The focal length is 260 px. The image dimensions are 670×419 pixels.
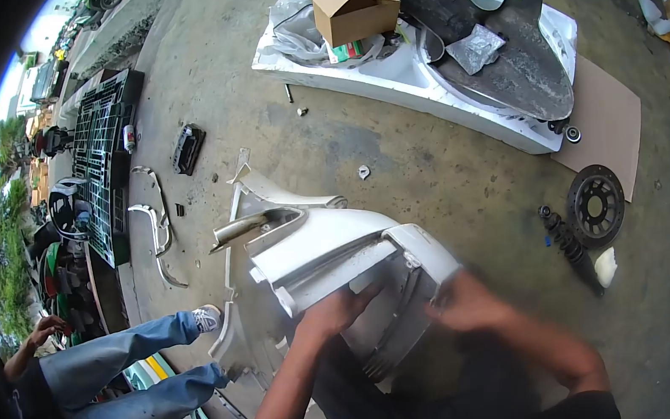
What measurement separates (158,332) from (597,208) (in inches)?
54.55

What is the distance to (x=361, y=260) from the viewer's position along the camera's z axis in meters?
0.169

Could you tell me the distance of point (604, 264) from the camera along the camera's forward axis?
0.389 m

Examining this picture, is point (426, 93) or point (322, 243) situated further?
point (426, 93)

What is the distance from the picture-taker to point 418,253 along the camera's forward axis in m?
0.171

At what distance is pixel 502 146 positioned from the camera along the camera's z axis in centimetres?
50.2

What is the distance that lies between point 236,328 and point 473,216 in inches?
29.12

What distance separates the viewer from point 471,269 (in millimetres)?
561

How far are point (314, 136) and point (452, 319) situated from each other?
542 mm

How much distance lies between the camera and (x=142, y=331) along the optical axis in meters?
0.636

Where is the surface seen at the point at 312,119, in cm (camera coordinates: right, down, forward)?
(-6.4, -23.8, 66.1)

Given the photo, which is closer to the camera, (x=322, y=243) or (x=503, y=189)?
(x=322, y=243)

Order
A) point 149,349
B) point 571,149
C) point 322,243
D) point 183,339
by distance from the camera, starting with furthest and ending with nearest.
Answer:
point 183,339
point 149,349
point 571,149
point 322,243

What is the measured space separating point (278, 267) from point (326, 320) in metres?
0.211

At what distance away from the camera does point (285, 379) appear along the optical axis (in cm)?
31.9

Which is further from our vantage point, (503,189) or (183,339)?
(183,339)

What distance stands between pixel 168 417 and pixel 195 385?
0.600ft

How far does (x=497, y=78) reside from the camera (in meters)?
0.392

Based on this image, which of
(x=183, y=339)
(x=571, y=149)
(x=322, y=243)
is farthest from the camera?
(x=183, y=339)

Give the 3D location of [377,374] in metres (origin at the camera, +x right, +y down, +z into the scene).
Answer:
(0.099, 0.425, 0.570)

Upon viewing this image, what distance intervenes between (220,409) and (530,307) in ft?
5.269

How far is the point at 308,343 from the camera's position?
1.055ft

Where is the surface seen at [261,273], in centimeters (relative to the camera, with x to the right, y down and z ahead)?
(-4.3, 3.5, 14.1)
